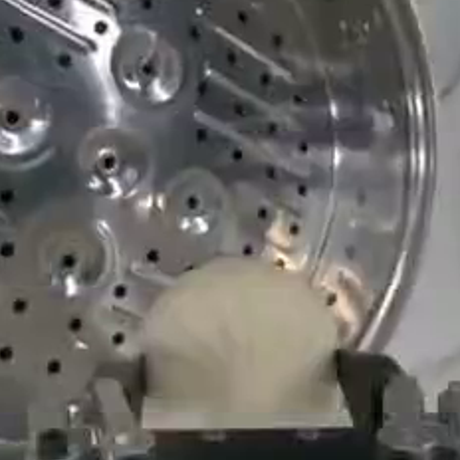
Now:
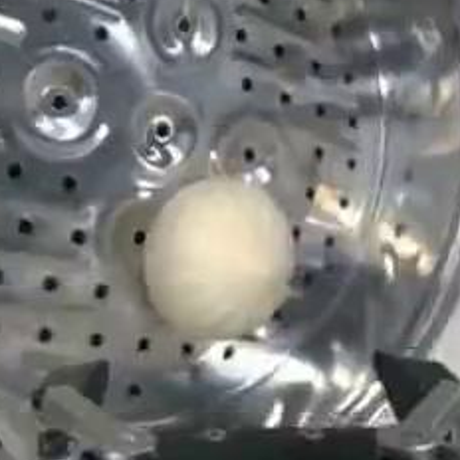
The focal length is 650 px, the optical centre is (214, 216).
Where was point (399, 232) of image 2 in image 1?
[331, 303]
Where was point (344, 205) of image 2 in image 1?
[281, 266]
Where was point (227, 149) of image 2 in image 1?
[170, 193]
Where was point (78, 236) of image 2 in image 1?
[6, 249]
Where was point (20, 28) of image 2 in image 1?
out of view
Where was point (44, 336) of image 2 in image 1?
out of view
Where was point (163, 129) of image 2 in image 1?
[109, 162]
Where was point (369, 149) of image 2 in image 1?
[314, 218]
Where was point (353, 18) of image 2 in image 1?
[316, 92]
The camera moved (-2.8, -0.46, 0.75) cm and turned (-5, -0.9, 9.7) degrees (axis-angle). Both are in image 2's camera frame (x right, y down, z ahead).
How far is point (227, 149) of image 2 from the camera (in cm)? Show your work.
In image 1: (170, 193)
Lens distortion: small
Without the rotation = (170, 193) rotated by (5, 0.9, -9.7) degrees = (172, 143)
Disparity in x = 172 - 227 = -55 px
Pixels from centre = 172 - 214 = -42 px
Depth = (focal length * move right - pixels from centre * move ahead) / disparity = (650 * (-2.8) - (-42) * 0.75) / (-55) = (-1820 - (-31.5)) / (-55) = -1788.5 / (-55) = 32.5 cm
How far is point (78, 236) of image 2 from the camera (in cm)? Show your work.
In image 1: (6, 249)
Lens distortion: small
Without the rotation = (6, 249) rotated by (5, 0.9, -9.7) degrees = (21, 226)
Disparity in x = 21 - 78 = -57 px
Pixels from centre = 21 - 214 = -193 px
Depth = (focal length * move right - pixels from centre * move ahead) / disparity = (650 * (-2.8) - (-193) * 0.75) / (-57) = (-1820 - (-144.75)) / (-57) = -1675.25 / (-57) = 29.4 cm
